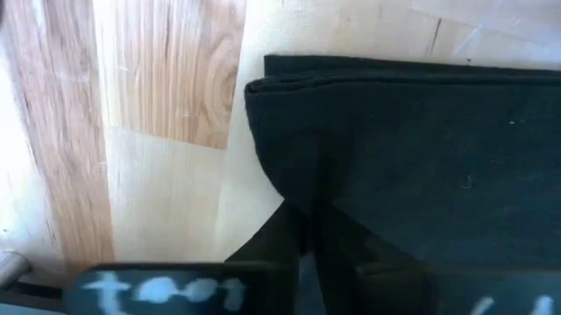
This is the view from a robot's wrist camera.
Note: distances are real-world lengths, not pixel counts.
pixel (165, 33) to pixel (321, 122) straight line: 5.1 cm
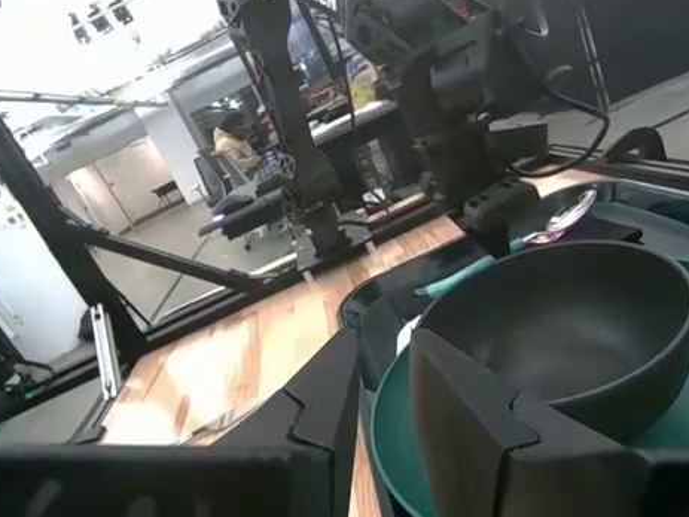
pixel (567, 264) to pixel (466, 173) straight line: 15.0 cm
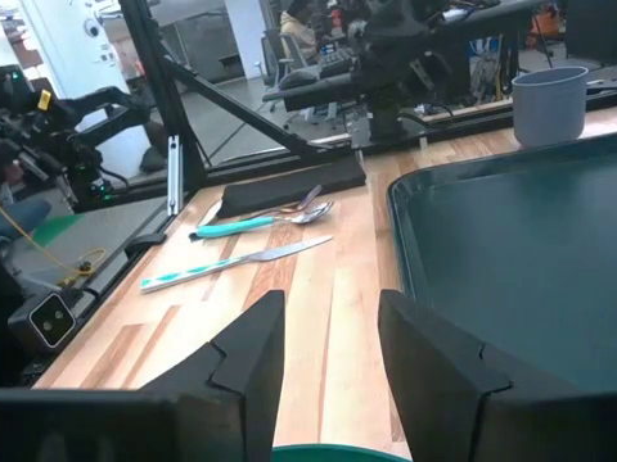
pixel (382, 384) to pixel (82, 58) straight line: 404.0 cm
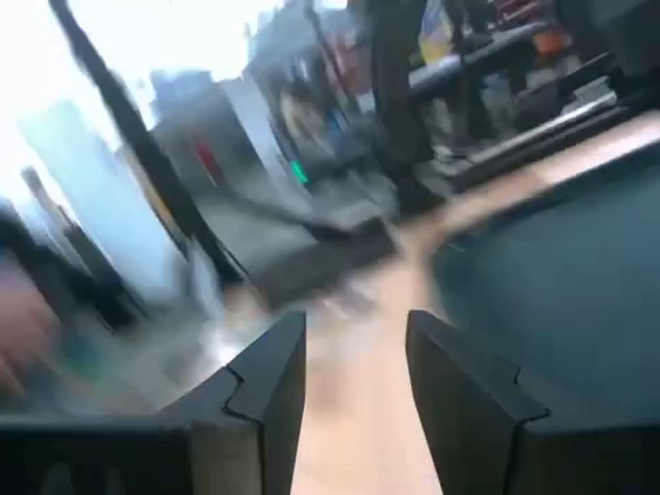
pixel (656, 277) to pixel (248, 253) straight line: 59.8 cm
